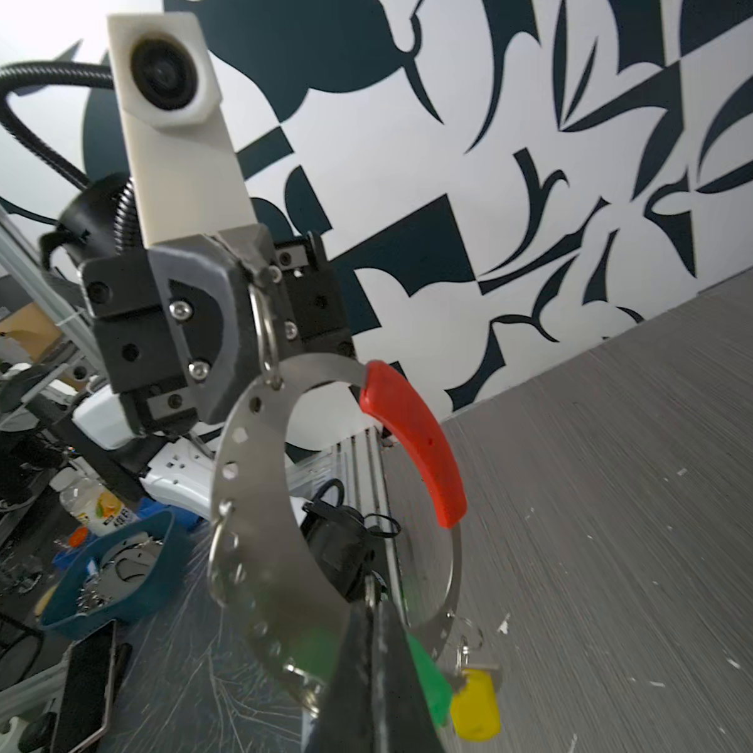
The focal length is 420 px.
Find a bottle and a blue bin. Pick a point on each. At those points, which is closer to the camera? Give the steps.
Bottle: pixel (88, 500), depth: about 77.3 cm
Blue bin: pixel (146, 600), depth: about 65.7 cm
Comparison: 65.7 < 77.3
Answer: blue bin
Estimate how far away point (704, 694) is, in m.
0.321
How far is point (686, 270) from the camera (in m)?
0.686
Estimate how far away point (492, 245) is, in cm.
64.0
